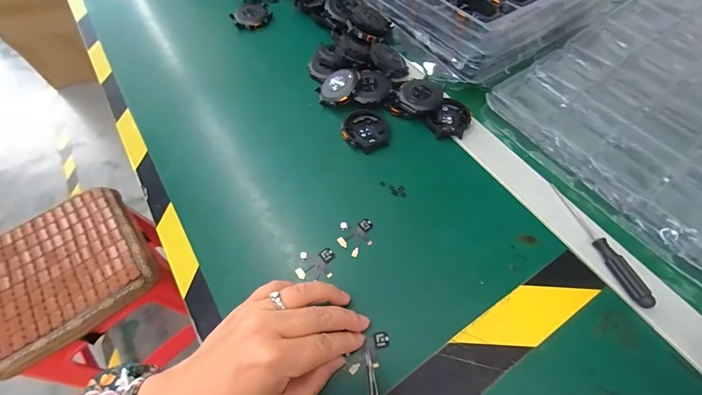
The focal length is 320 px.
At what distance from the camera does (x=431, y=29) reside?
0.392m

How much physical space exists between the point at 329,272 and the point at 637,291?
0.249 metres

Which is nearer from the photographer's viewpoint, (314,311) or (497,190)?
(314,311)

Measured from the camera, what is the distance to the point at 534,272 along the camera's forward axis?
0.911ft

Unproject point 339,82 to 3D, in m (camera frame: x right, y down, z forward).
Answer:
(-0.013, -0.133, 0.374)

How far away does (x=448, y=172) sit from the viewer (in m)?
0.331

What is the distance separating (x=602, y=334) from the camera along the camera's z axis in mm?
254

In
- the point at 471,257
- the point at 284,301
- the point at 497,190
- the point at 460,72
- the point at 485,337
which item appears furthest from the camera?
the point at 460,72

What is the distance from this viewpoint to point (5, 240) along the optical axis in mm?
638

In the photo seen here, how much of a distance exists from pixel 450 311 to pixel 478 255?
0.057 meters

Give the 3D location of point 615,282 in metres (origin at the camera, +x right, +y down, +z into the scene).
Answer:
(0.219, 0.070, 0.268)

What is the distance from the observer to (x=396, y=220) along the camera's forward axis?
30.5 cm

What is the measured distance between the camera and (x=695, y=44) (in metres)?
0.417

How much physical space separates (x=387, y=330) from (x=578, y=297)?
16.2 cm

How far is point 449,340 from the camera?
251 millimetres

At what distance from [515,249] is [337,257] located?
0.159 meters

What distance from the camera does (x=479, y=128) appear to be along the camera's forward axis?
361 millimetres

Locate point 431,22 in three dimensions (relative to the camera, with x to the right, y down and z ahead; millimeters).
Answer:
(97, -210, 388)

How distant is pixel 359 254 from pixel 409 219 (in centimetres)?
5.9

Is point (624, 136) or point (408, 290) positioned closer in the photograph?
point (408, 290)

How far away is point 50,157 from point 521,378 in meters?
1.781

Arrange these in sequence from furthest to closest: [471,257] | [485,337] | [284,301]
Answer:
[471,257] → [485,337] → [284,301]

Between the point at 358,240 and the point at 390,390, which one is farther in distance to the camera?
the point at 358,240
